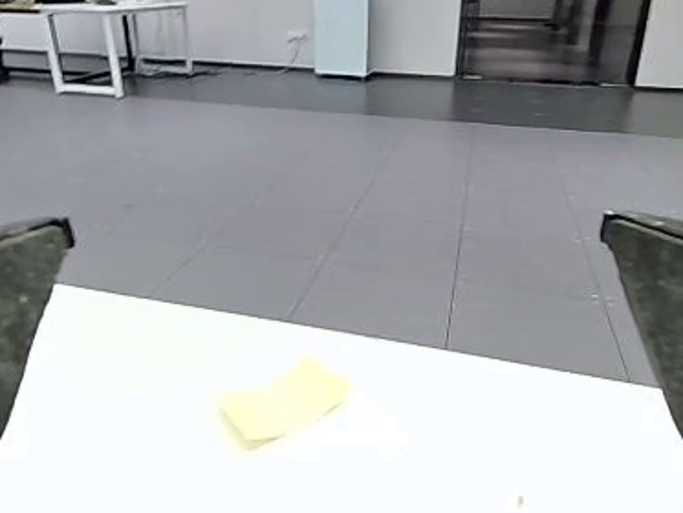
Prompt: What's the z-distance of point (x=237, y=345) from the camera?
Response: 48.1 cm.

Prompt: whats closer to the camera point (x=205, y=323) or point (x=286, y=460)
Response: Point (x=286, y=460).

Prompt: Does point (x=37, y=248) lie farther from the camera than point (x=169, y=420)?
Response: No.

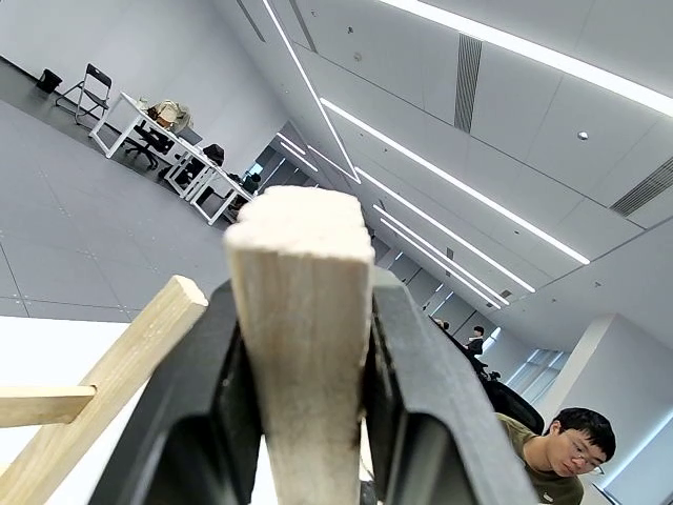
Prompt: What's the z-distance of point (x=632, y=141) from the camera?
Response: 175.9 cm.

Prompt: whats closer to the camera point (x=641, y=198) or point (x=279, y=363)
Response: Point (x=279, y=363).

Prompt: Does point (x=577, y=17) lie farther from the camera than point (x=246, y=412)?
Response: Yes.

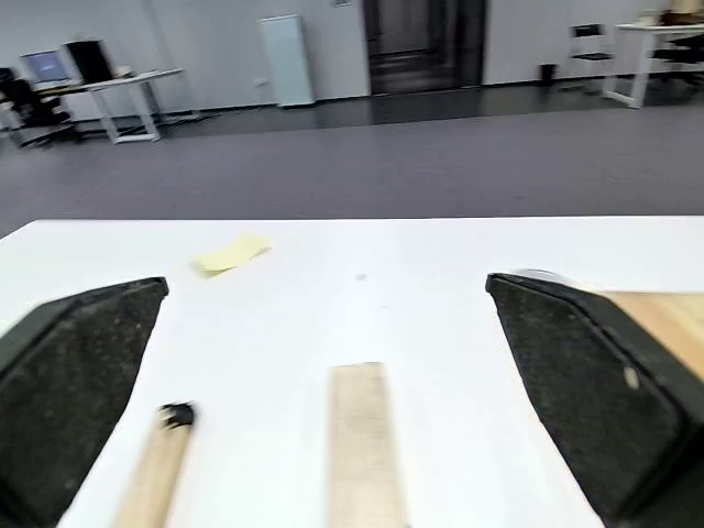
Prompt: What's the z-distance of point (x=188, y=275) from the camera?
Response: 39.9 cm.

Prompt: whats closer to the camera point (x=66, y=381) or point (x=438, y=497)
Response: Point (x=66, y=381).

Prompt: Does point (x=378, y=453) lie farther from the camera than point (x=574, y=464)?
Response: Yes.

